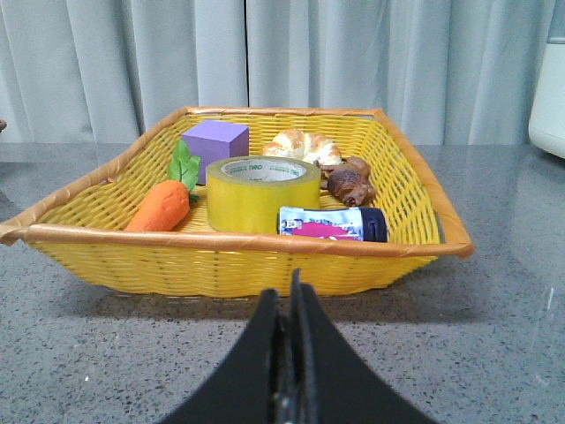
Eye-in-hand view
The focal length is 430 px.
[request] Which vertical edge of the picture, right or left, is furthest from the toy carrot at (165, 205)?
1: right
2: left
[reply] 1
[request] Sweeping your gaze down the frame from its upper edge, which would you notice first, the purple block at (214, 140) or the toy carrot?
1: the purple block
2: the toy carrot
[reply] 1
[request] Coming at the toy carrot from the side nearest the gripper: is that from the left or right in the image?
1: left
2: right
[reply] 2
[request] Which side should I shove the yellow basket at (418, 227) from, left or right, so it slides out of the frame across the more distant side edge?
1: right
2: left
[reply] 1
